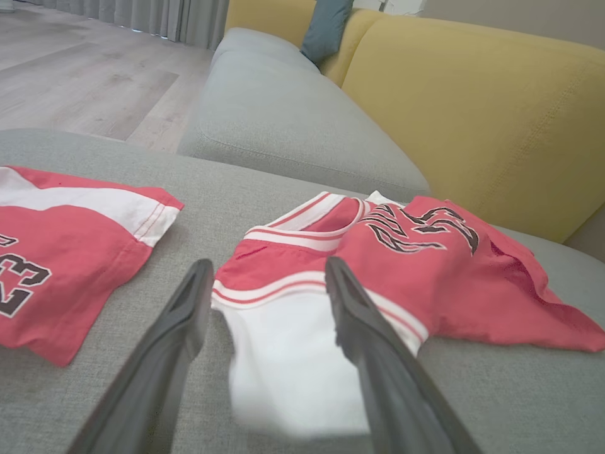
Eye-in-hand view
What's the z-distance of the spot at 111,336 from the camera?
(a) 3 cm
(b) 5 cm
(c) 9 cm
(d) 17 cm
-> (d)
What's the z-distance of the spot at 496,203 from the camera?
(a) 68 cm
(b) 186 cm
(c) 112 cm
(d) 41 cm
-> (a)
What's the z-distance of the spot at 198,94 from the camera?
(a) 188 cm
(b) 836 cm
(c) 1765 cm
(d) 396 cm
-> (a)
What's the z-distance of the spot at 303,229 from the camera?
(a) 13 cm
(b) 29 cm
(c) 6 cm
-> (b)
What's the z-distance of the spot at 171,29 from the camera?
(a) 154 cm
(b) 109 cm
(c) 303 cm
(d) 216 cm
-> (c)
